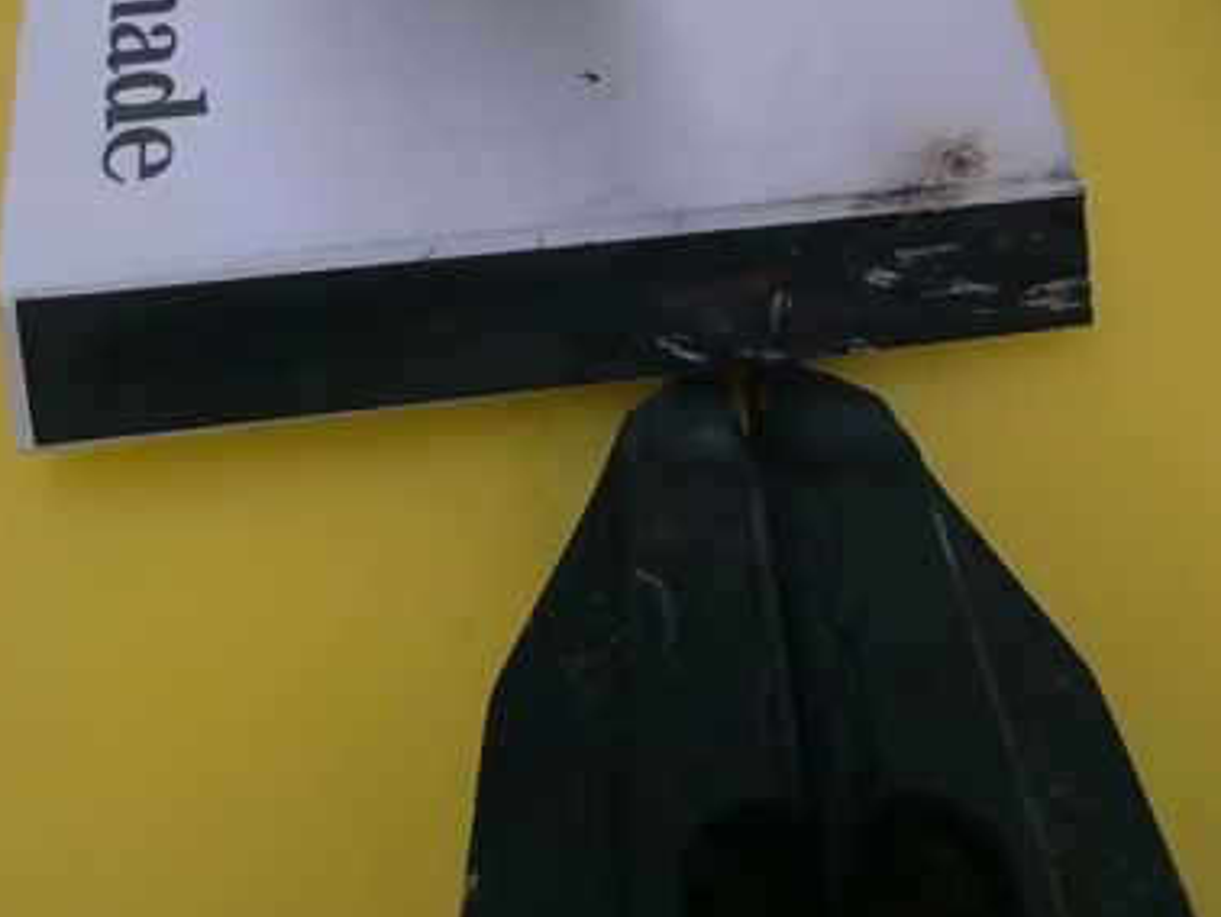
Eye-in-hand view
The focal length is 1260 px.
the black striking strip grip opening (m) = 0.011
the black striking strip longest visible dimension (m) = 0.083
